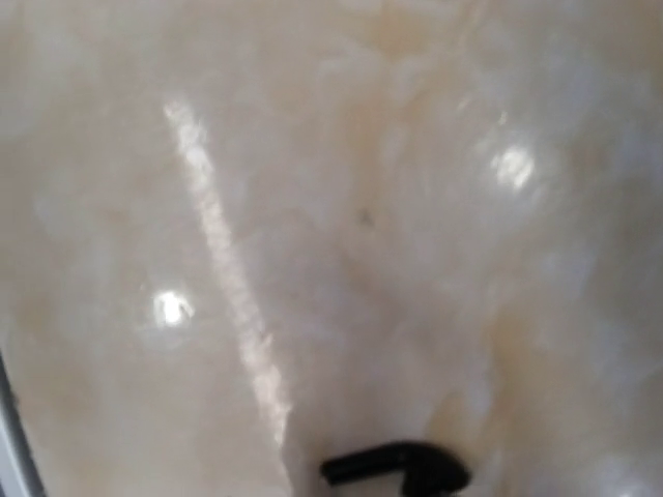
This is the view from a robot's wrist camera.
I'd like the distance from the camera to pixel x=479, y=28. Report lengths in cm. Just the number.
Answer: 11.2
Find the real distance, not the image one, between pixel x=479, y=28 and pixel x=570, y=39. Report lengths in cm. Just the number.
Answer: 2.1
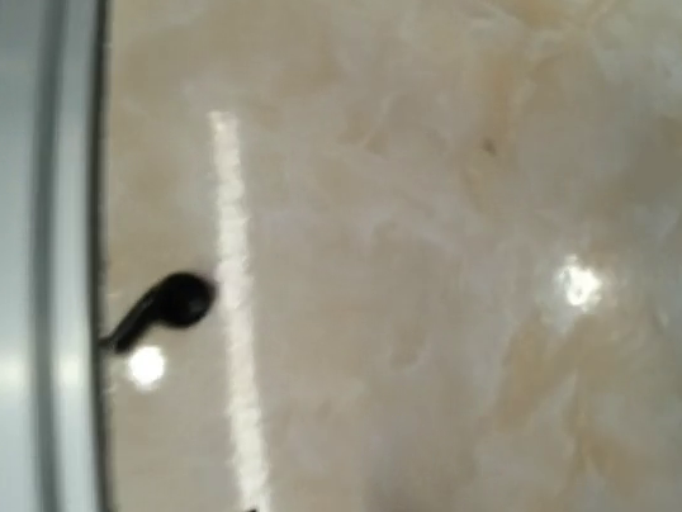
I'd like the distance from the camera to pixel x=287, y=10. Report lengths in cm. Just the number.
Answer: 17.9
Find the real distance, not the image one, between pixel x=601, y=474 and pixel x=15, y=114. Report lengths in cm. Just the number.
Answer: 19.3
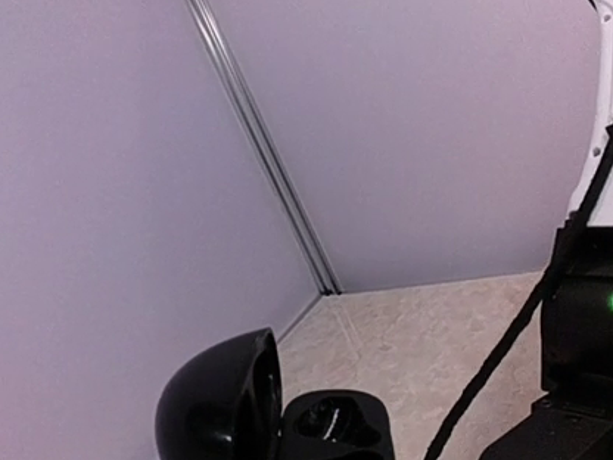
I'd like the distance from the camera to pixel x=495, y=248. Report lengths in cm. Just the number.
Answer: 86.2
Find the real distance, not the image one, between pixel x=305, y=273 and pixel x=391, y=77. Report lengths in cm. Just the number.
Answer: 44.4
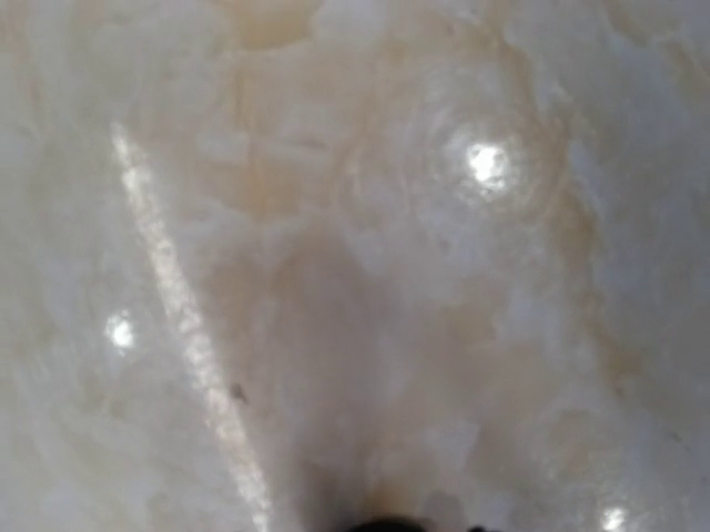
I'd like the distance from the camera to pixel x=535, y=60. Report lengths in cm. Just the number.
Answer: 11.2
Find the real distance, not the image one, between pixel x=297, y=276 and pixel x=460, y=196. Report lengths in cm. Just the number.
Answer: 3.7
